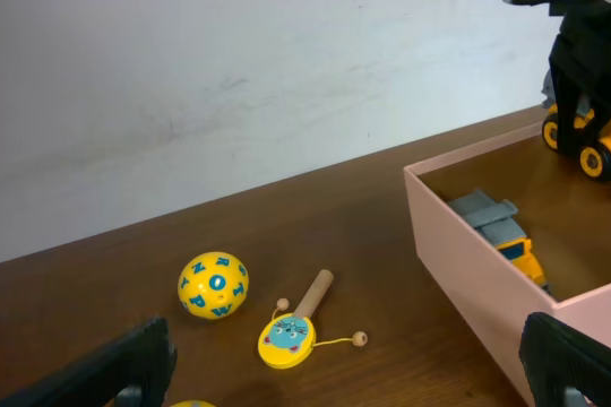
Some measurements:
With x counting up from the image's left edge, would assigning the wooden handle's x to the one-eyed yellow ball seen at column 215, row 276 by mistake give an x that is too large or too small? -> too large
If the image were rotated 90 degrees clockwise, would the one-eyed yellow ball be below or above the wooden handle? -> above
